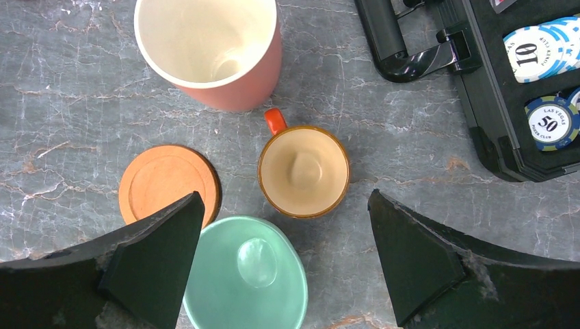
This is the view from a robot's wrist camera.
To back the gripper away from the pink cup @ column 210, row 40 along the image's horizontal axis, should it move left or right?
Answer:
Right
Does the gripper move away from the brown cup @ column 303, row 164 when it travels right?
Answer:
Nope
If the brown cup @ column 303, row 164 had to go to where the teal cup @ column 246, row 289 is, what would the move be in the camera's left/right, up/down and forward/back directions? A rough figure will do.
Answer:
Left 48 mm, down 106 mm and back 5 mm
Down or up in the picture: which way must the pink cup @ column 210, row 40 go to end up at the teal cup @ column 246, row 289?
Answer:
Down
